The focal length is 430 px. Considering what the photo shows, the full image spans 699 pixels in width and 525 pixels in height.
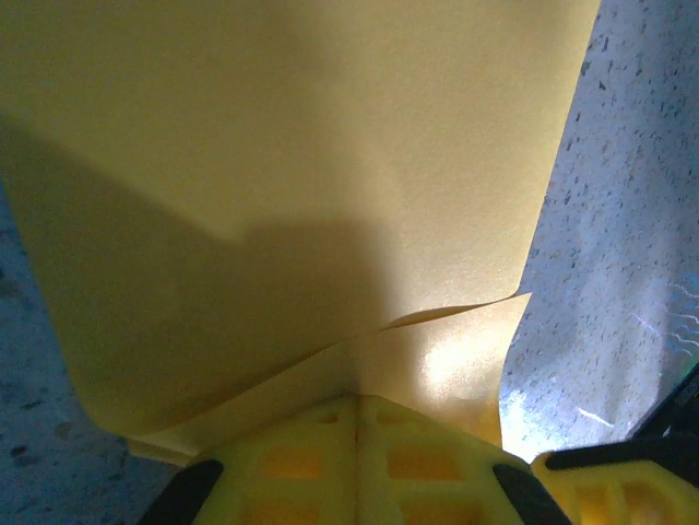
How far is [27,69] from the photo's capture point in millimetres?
44

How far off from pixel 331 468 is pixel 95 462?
0.04 m

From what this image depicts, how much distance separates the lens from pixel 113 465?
0.06 m

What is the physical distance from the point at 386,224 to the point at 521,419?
0.11 m

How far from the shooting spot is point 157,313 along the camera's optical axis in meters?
0.06

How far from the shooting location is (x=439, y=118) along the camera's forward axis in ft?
0.26

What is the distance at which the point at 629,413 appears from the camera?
0.843 feet

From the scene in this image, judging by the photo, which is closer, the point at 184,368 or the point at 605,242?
the point at 184,368

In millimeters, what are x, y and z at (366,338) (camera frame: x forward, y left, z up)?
(88, -4, -16)

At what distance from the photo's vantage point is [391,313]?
0.09m

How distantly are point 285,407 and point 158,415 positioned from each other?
23mm

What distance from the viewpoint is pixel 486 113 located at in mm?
87

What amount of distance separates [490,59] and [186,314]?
0.07 metres

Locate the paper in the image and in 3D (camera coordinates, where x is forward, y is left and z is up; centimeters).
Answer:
(306, 142), at (6.6, 0.7, 1.8)

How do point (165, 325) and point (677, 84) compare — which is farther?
point (677, 84)

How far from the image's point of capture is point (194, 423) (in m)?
0.07

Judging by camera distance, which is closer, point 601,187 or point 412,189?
point 412,189

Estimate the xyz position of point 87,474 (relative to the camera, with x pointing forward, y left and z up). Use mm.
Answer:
(62, 38, -31)
